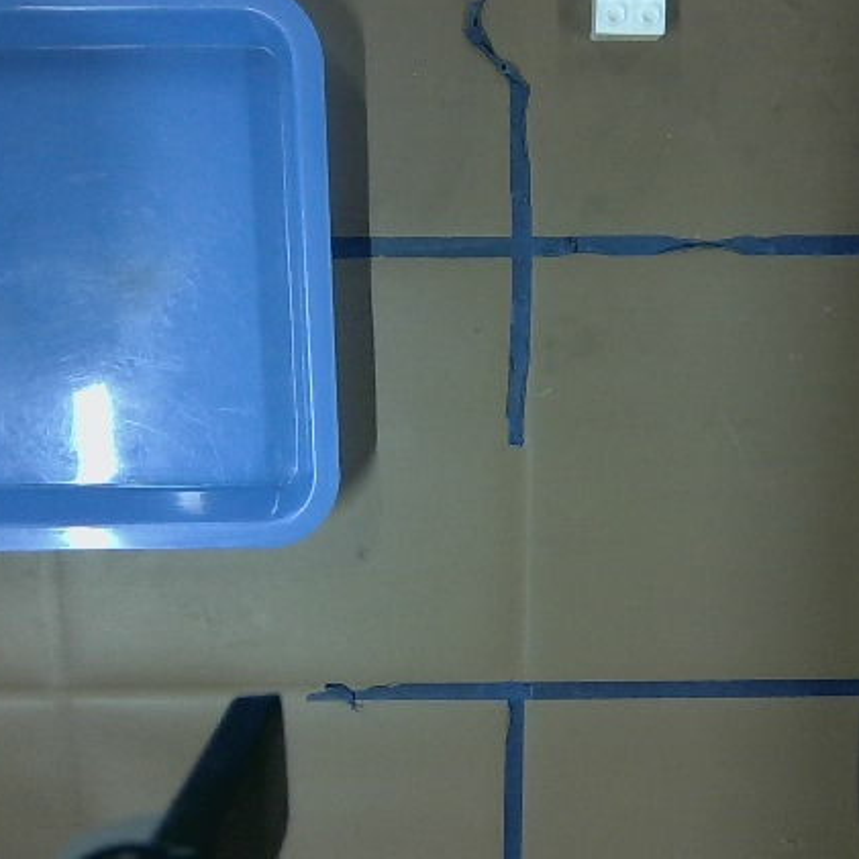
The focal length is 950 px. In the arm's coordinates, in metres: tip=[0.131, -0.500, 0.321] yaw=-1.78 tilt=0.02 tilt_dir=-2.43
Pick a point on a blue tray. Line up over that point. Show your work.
Blue tray: at (88, 349)
Where the gripper would land: (512, 404)
Offset right in the image: about -0.212 m
Offset up in the image: about 0.034 m
Image right, in the arm's axes = (cos(yaw), sin(yaw)) = (cos(-1.78), sin(-1.78)) = (-0.208, -0.978)
Image up, in the arm's axes = (-sin(yaw), cos(yaw)) = (0.978, -0.208)
Move = offset right * image right + offset up * image up = -0.212 * (-0.208, -0.978) + 0.034 * (0.978, -0.208) = (0.077, 0.200) m
Target = tip + move = (0.131, -0.500) + (0.077, 0.200) = (0.208, -0.300) m
Length of the move = sqrt(0.077^2 + 0.200^2) = 0.214 m
Lined up before moving (within 0.02 m)? 0.214 >= 0.02, so no
